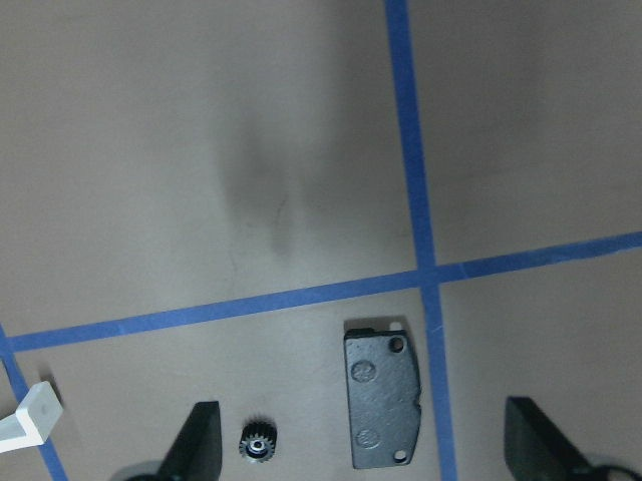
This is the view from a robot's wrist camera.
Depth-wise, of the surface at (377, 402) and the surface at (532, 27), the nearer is the surface at (532, 27).
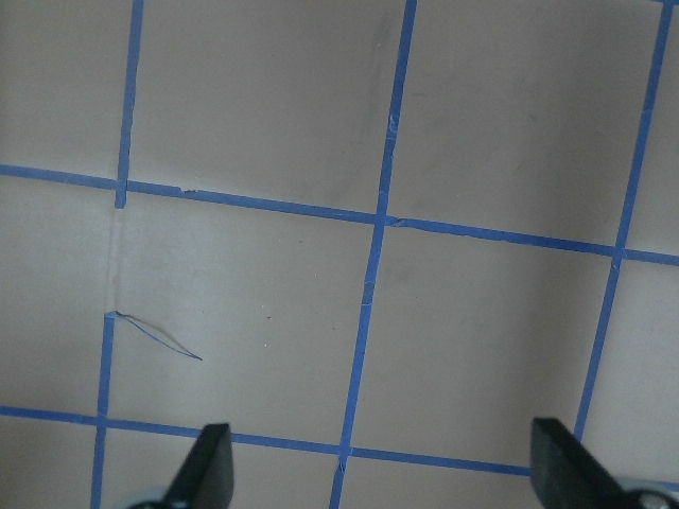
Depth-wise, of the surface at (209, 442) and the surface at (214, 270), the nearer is the surface at (209, 442).
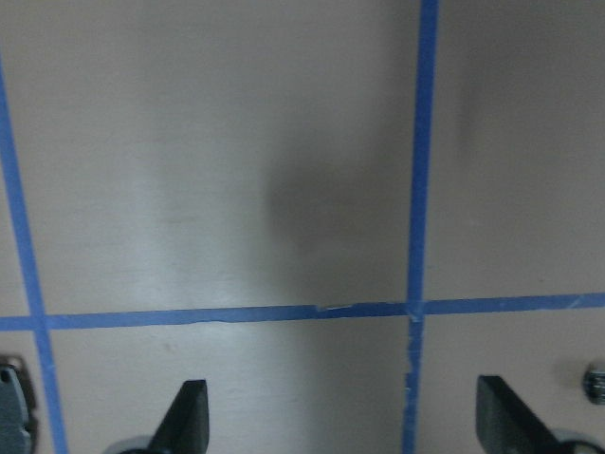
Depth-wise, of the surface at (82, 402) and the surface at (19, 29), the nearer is the surface at (19, 29).
